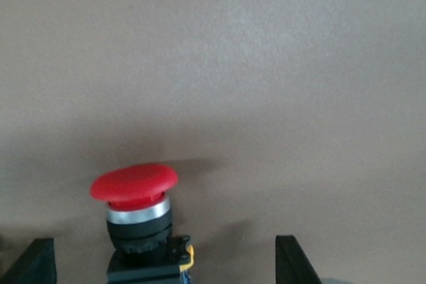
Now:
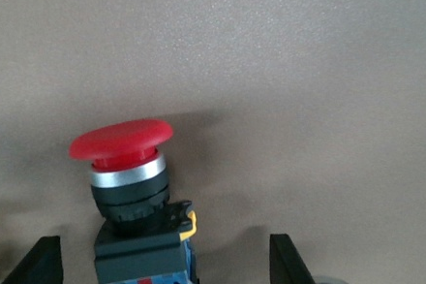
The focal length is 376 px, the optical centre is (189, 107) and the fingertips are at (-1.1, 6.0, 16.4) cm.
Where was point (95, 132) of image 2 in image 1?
[112, 174]
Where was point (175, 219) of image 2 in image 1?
[176, 252]
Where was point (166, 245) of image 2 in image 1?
[168, 275]
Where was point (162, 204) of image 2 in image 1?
[165, 239]
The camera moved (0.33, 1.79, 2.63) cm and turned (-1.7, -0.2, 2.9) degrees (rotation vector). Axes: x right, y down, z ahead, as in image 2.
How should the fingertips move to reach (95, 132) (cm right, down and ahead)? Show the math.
In image 1: (112, 174)
Lens distortion: small
Corrected for the turn = (112, 174) rotated by (1.7, 0.2, -2.9) degrees = (117, 166)
Shift in y = 166 − 132 = 34 px
Pixels from centre = 166 − 107 = 59 px
Depth = (focal length × move down − pixels from centre × move ahead) ÷ shift = (376 × 1.79 − 59 × 2.63) ÷ 34 = (673.04 − 155.17) ÷ 34 = 517.87 ÷ 34 = 15.2 cm
Right of the camera = (x − centre x) × depth ÷ focal length = (95 − 189) × 15.2 ÷ 376 = -3.8 cm
Down from the camera = (y − centre y) × depth ÷ focal length = (132 − 107) × 15.2 ÷ 376 = 1.0 cm
From the fingertips = (right, down, depth) − fingertips = (-3.8, 1.0, 15.2) − (-1.1, 6.0, 16.4) = (-2.7, -5.0, -1.2) cm
Between the fingers? no
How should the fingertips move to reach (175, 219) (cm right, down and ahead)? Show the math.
In image 1: (176, 252)
Lens distortion: small
Corrected for the turn = (176, 252) rotated by (1.7, 0.2, -2.9) degrees = (184, 240)
Shift in y = 240 − 219 = 21 px
Pixels from centre = 240 − 107 = 133 px
Depth = (focal length × move down − pixels from centre × move ahead) ÷ shift = (376 × 1.79 − 133 × 2.63) ÷ 21 = (673.04 − 349.79) ÷ 21 = 323.25 ÷ 21 = 15.4 cm
Right of the camera = (x − centre x) × depth ÷ focal length = (175 − 189) × 15.4 ÷ 376 = -0.6 cm
Down from the camera = (y − centre y) × depth ÷ focal length = (219 − 107) × 15.4 ÷ 376 = 4.6 cm
From the fingertips = (right, down, depth) − fingertips = (-0.6, 4.6, 15.4) − (-1.1, 6.0, 16.4) = (0.5, -1.4, -1.0) cm
Between the fingers? maybe
